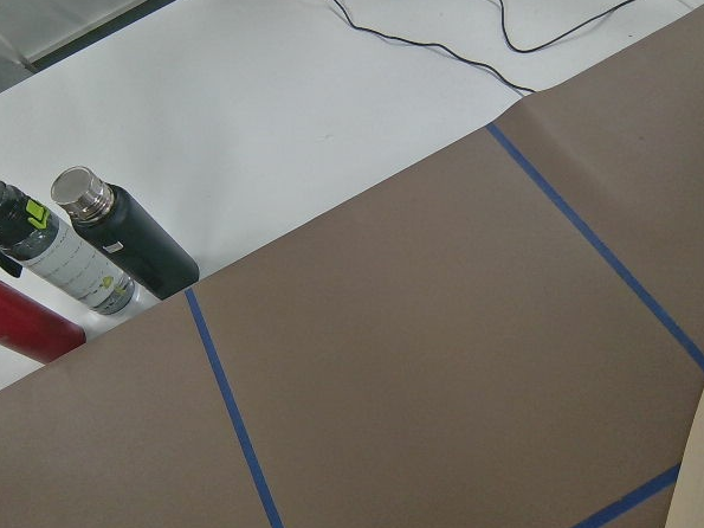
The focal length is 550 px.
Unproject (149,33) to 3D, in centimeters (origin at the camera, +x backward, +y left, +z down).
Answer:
(-104.1, 38.1, -43.4)

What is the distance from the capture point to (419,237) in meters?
0.601

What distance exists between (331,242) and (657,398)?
1.157ft

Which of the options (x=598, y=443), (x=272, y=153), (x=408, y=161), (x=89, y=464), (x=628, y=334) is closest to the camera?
(x=598, y=443)

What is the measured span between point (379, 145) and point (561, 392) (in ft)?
1.475

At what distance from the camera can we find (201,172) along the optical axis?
0.850m

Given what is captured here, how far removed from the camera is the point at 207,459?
535mm

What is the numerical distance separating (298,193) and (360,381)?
344mm

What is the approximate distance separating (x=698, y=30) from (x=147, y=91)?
2.726 ft

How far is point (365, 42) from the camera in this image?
0.914 m

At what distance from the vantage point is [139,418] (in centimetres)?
57.1

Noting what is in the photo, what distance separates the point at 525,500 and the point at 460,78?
608mm

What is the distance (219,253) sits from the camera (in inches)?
30.36

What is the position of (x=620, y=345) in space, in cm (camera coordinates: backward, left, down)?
(-50.4, -24.7, 7.5)

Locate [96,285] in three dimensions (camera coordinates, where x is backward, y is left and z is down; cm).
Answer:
(-69.3, 32.2, 2.8)

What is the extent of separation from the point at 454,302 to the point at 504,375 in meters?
0.088

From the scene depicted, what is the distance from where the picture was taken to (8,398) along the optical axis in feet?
2.013

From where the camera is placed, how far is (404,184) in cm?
63.7

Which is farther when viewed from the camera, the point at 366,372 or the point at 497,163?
the point at 497,163

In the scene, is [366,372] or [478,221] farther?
[478,221]

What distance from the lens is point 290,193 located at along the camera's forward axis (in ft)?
2.611

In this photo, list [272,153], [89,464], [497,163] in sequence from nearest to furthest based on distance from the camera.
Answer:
[89,464] → [497,163] → [272,153]

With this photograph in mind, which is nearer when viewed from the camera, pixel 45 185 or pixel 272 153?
pixel 272 153
